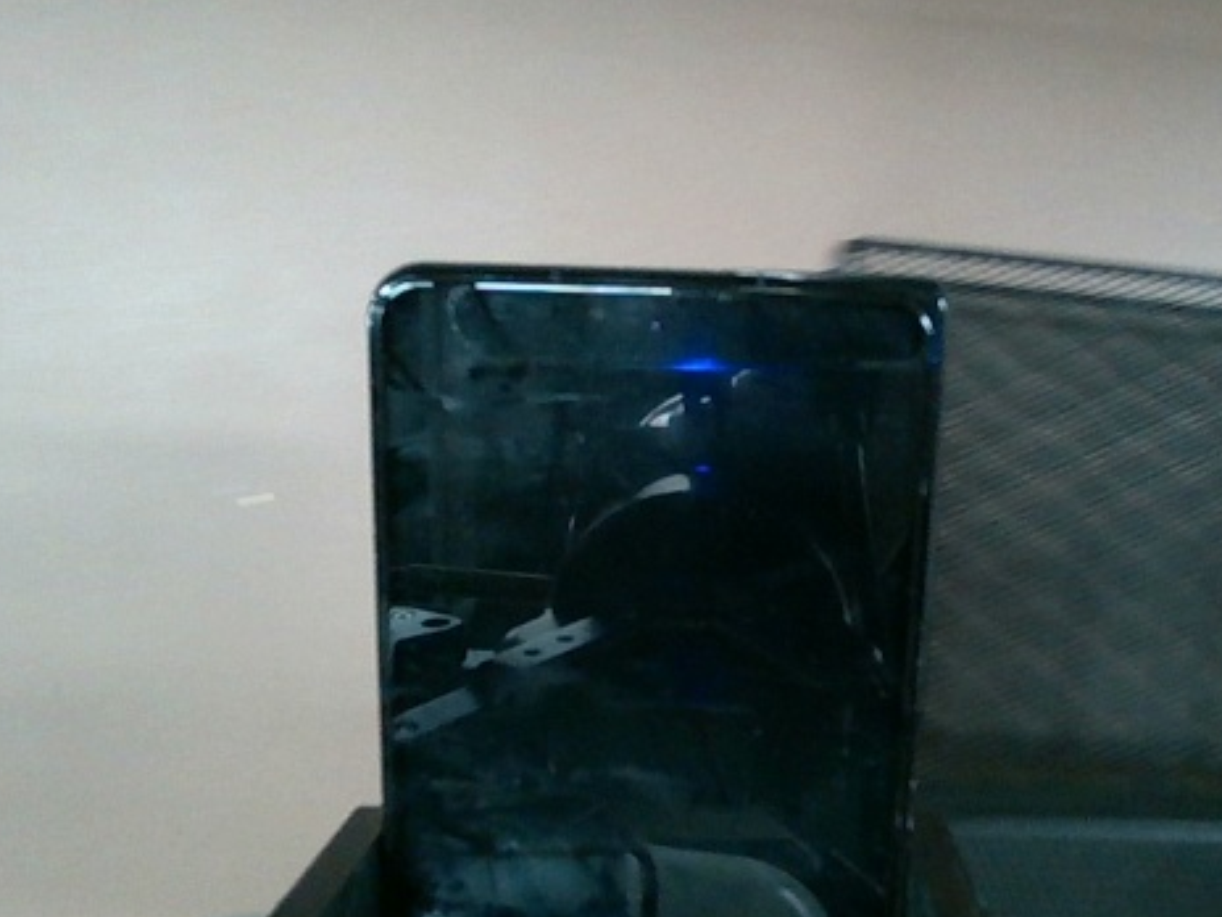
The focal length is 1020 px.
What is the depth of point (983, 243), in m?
0.36
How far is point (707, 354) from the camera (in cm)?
12.7
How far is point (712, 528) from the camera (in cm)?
13.0
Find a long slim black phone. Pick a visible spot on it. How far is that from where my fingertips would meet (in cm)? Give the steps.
Where the fingertips would meet: at (655, 852), depth ≈ 16.4 cm
Long slim black phone: at (654, 483), depth ≈ 12.9 cm
Ahead = object depth − fingertip depth = 12.9 − 16.4 = -3.5 cm
Right of the fingertips ≈ 0.2 cm
Down from the fingertips ≈ -5.9 cm
Distance = √(ahead² + right² + down²) = √((-3.5)² + 0.2² + (-5.9)²) = 6.9 cm
